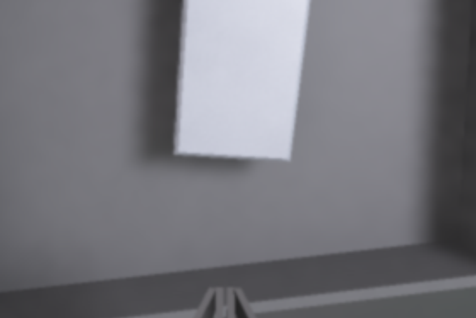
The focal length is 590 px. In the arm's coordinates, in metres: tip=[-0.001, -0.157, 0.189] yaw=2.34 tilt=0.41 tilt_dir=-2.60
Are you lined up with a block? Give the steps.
Block: at (240, 58)
Going straight down, the gripper lands at: (199, 171)
Gap right in the image ≈ 0.012 m
Gap up in the image ≈ 0.047 m
Image right, in the arm's axes = (cos(yaw), sin(yaw)) = (cos(2.34), sin(2.34)) = (-0.696, 0.718)
Image up, in the arm's axes = (-sin(yaw), cos(yaw)) = (-0.718, -0.696)
Move = gap right * image right + gap up * image up = 0.012 * (-0.696, 0.718) + 0.047 * (-0.718, -0.696) = (-0.042, -0.024) m
Target = tip + move = (-0.001, -0.157) + (-0.042, -0.024) = (-0.043, -0.181) m
Length of the move = sqrt((-0.042)^2 + (-0.024)^2) = 0.048 m
Lined up (within 0.02 m)? 0.048 >= 0.02, so no
